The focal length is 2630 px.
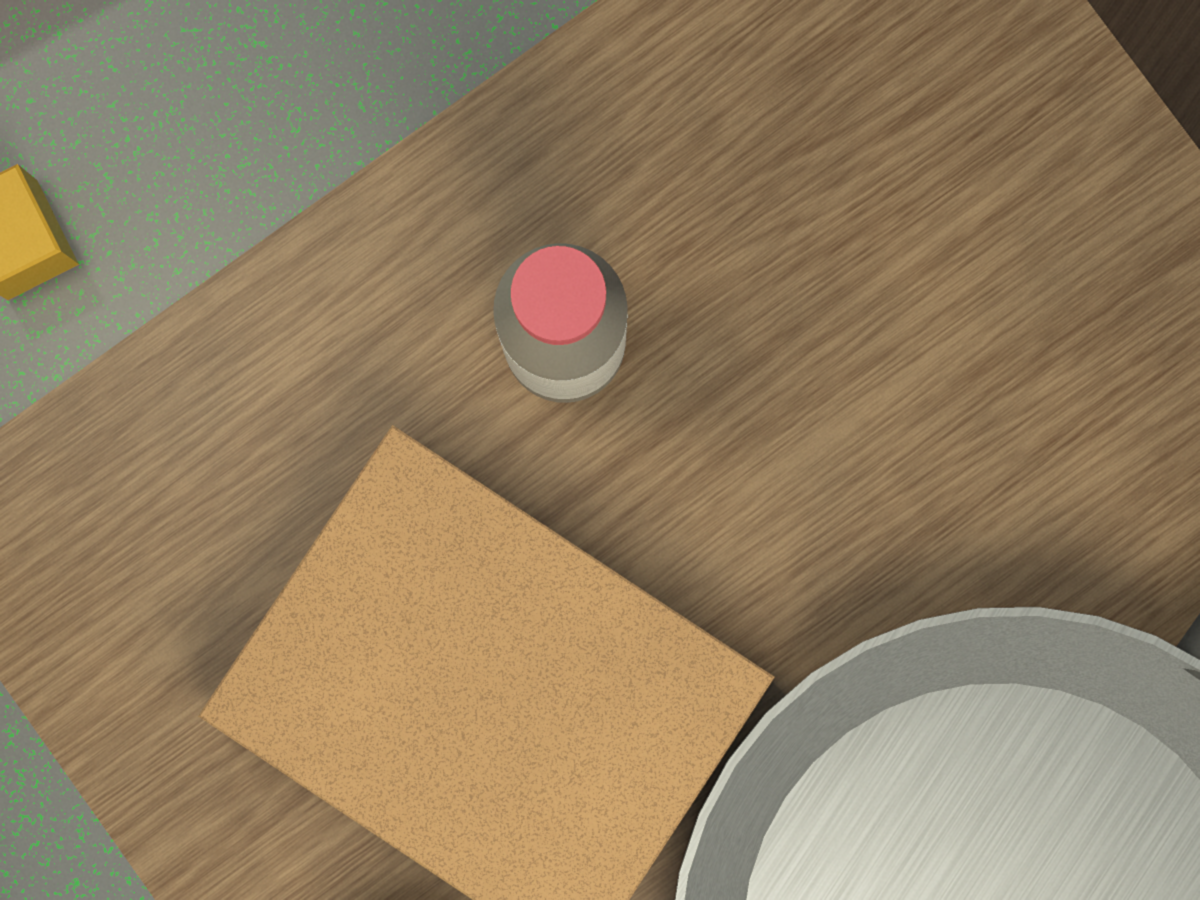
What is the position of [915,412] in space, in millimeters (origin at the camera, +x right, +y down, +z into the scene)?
(115, -14, 961)

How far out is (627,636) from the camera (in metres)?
0.91

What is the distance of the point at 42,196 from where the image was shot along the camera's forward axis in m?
0.96

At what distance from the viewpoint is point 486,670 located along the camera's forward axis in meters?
0.91

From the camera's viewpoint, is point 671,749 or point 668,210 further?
point 668,210

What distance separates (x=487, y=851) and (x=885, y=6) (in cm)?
34.2

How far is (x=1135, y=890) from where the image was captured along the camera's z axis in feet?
3.10

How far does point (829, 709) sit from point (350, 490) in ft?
0.61

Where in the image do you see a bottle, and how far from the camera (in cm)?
(562, 321), 82.8 cm

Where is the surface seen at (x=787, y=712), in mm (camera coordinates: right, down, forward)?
(65, 91, 911)

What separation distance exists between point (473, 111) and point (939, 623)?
0.25 meters

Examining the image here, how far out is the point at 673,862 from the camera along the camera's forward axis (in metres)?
0.95

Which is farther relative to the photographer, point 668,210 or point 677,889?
point 668,210

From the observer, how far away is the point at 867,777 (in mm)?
947

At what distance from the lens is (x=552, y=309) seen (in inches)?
32.62

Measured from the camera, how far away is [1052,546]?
95.7cm

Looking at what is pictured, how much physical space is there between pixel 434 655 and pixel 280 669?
2.11 inches
